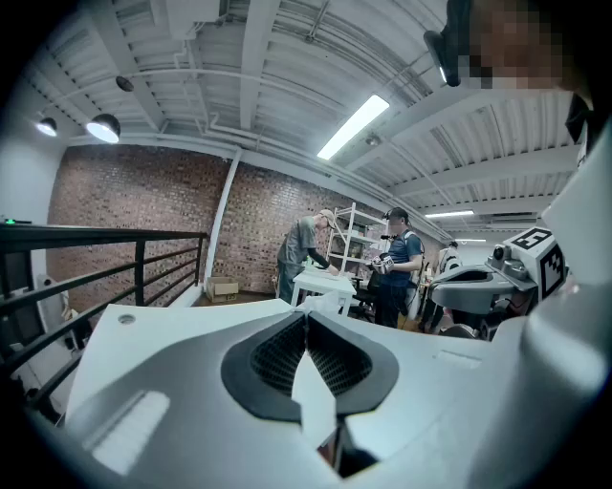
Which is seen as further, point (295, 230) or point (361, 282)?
point (361, 282)

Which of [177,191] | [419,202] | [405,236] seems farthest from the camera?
[419,202]

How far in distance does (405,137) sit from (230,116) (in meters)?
2.576

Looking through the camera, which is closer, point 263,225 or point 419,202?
point 263,225

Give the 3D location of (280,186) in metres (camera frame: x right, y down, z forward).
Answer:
(-0.470, -1.062, 2.594)

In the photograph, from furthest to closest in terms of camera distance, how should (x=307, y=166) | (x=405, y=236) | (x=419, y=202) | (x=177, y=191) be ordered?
1. (x=419, y=202)
2. (x=307, y=166)
3. (x=177, y=191)
4. (x=405, y=236)

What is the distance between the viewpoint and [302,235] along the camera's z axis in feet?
5.312

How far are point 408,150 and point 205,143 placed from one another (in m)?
3.426

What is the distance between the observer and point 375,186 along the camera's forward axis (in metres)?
2.873

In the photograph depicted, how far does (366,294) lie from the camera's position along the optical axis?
2.262m

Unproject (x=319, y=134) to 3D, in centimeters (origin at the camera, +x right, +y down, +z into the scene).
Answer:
(23.1, -177.6, 202.1)

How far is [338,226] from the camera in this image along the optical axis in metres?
2.944

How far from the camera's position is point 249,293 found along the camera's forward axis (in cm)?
250.0

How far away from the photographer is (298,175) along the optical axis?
105.56 inches

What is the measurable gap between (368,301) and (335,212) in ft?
6.223

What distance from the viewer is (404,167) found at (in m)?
2.434

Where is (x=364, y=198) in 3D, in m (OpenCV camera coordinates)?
(1.479, -1.125, 3.384)

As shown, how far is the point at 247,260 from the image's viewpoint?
8.069ft

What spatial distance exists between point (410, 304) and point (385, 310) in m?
0.328

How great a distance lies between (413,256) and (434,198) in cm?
366.3

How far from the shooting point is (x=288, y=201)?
2.675 meters

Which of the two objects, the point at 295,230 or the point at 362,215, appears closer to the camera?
the point at 295,230

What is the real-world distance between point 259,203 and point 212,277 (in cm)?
148.7
